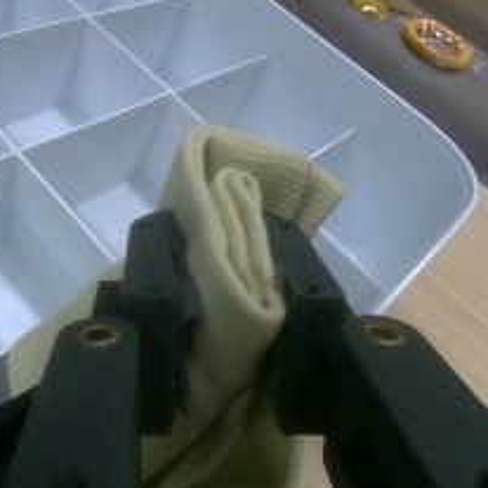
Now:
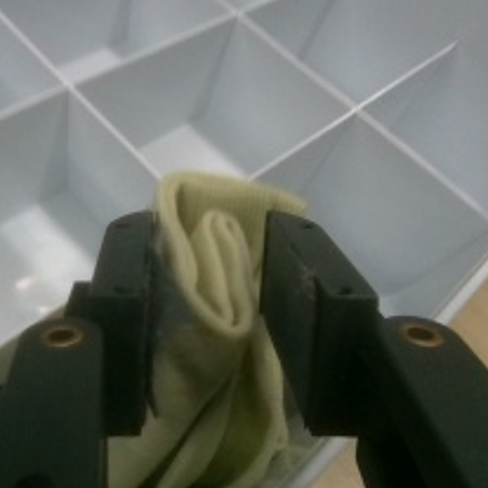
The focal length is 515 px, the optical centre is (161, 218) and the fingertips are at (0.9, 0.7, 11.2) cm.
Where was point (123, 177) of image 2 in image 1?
[62, 234]
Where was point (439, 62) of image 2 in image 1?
[342, 144]
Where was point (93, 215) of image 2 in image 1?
[32, 267]
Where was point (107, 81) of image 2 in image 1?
[52, 148]
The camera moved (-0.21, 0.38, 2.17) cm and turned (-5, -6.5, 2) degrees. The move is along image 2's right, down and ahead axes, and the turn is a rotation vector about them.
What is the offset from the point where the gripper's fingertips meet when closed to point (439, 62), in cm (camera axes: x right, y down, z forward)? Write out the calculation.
In image 1: (342, 144)
Lens distortion: small, but the parallax is too slight for a reliable depth
Depth by eye: about 21.3 cm
Right of the camera = (x - centre x) * depth / focal length = (439 - 161) * 21.3 / 515 = 11.5 cm
Down from the camera = (y - centre y) * depth / focal length = (62 - 218) * 21.3 / 515 = -6.5 cm
From the fingertips = (right, down, depth) - fingertips = (11.5, -6.5, 21.3) - (0.9, 0.7, 11.2) = (10.6, -7.2, 10.1) cm
Between the fingers? no
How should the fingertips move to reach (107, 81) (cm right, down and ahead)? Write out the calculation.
In image 1: (52, 148)
Lens distortion: small
Without the rotation = (52, 148) rotated by (5, 6.5, -2) degrees = (108, 106)
Disparity in y = 106 - 81 = 25 px
Pixels from centre = 106 - 218 = -112 px
Depth = (focal length * move down - pixels from centre * move ahead) / disparity = (515 * 0.38 - (-112) * 2.17) / 25 = (195.7 - (-243.04)) / 25 = 438.74 / 25 = 17.5 cm
Right of the camera = (x - centre x) * depth / focal length = (107 - 161) * 17.5 / 515 = -1.8 cm
Down from the camera = (y - centre y) * depth / focal length = (81 - 218) * 17.5 / 515 = -4.7 cm
From the fingertips = (right, down, depth) - fingertips = (-1.8, -4.7, 17.5) - (0.9, 0.7, 11.2) = (-2.7, -5.4, 6.3) cm
Between the fingers? no
